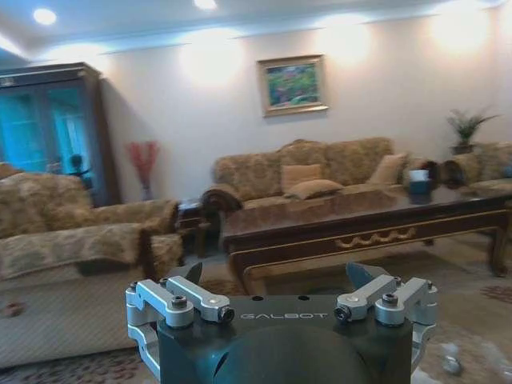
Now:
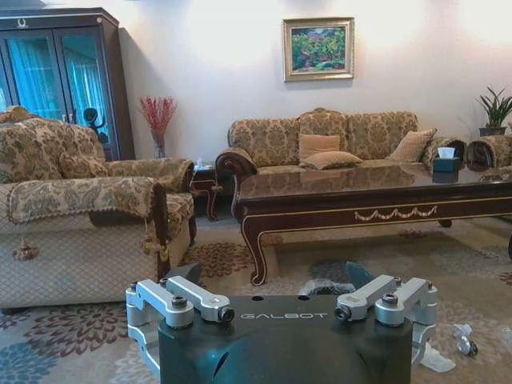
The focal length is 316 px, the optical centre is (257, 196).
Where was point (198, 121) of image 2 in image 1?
[183, 160]
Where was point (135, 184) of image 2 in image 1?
[120, 231]
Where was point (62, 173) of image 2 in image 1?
[48, 225]
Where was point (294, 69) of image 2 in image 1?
[271, 104]
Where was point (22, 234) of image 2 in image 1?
[8, 291]
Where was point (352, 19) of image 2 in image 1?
[321, 56]
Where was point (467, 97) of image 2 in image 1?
[437, 118]
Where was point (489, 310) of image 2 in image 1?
[473, 327]
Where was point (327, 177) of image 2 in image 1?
[312, 205]
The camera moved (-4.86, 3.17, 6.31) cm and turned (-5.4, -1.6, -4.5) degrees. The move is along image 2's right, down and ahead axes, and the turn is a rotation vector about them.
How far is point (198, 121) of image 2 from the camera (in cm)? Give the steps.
Same point in image 1: (183, 160)
Lens distortion: small
Without the rotation = (183, 160) rotated by (5.4, 1.6, 4.5) degrees = (195, 124)
Disparity in x = 195 - 198 = -3 px, too small to triangulate
Estimated depth ~ 363.5 cm
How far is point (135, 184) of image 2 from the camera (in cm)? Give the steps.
Same point in image 1: (120, 231)
Lens distortion: small
Without the rotation = (120, 231) rotated by (5.4, 1.6, 4.5) degrees = (130, 191)
Disparity in y = 191 - 184 = 7 px, too small to triangulate
Estimated depth ~ 136.3 cm
